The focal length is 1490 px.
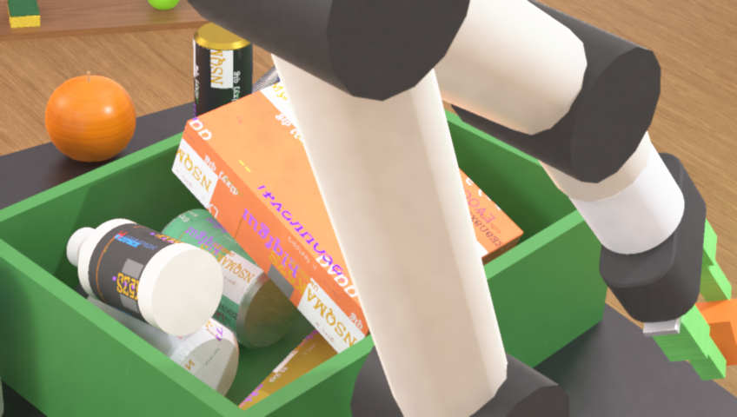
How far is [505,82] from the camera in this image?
70.9 centimetres

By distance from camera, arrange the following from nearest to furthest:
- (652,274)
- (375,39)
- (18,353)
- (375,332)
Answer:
1. (375,39)
2. (375,332)
3. (652,274)
4. (18,353)

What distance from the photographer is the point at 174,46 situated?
316.6cm

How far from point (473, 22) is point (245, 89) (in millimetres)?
714

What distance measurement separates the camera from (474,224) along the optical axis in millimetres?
1123

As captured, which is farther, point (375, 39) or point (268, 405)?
point (268, 405)

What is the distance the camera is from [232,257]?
1138 mm

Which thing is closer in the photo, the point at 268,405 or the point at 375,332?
the point at 375,332

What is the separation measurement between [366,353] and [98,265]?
0.20 meters

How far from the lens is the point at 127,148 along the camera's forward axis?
1.41m

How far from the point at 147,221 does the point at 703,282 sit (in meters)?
0.45

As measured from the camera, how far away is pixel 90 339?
1.00m

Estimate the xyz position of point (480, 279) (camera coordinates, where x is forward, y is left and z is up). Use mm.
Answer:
(717, -54, -34)

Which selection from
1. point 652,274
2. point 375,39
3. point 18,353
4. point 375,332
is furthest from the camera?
point 18,353

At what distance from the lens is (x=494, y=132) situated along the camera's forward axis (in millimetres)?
851

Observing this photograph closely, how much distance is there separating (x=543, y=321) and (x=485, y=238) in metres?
0.09

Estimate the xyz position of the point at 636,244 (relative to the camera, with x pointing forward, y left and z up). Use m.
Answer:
(0.912, -0.164, -0.022)

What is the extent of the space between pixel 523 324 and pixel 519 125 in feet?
1.18

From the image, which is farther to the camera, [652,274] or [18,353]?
[18,353]

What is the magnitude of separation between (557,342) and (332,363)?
0.28 meters

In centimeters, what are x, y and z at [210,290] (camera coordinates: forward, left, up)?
(102.1, 10.8, -5.6)

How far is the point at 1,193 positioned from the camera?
133.4cm

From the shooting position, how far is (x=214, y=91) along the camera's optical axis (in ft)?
4.37
